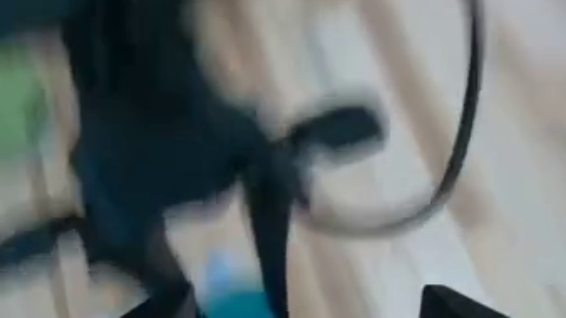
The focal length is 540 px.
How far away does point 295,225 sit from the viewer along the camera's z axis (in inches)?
19.30

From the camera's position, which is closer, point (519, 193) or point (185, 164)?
point (185, 164)

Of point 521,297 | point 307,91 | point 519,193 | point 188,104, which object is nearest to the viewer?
point 188,104

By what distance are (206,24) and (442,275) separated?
1.151ft

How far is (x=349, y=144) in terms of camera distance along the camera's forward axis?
0.226m

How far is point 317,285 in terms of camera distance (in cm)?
46.5

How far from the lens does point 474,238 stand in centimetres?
47.1

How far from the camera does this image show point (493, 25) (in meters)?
0.557

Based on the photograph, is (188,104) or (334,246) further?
(334,246)

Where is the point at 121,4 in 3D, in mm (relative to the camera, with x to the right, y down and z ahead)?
(-60, -57, 206)

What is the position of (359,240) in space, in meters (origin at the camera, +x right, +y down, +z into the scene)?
(0.067, 0.072, 0.480)

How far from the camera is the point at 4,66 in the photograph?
48.5 centimetres

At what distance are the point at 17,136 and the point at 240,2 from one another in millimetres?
269

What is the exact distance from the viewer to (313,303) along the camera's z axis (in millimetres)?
459

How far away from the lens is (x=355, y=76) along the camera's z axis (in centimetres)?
54.8

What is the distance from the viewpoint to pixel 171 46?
0.219 meters

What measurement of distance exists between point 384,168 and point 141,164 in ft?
1.189

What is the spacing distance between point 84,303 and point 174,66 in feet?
1.117

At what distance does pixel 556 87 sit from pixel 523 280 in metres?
0.188

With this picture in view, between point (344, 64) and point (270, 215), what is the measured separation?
1.152ft

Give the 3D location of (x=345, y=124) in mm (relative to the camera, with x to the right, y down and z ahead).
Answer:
(25, -13, 224)

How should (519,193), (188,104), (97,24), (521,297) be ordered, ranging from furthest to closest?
(519,193) > (521,297) > (97,24) > (188,104)
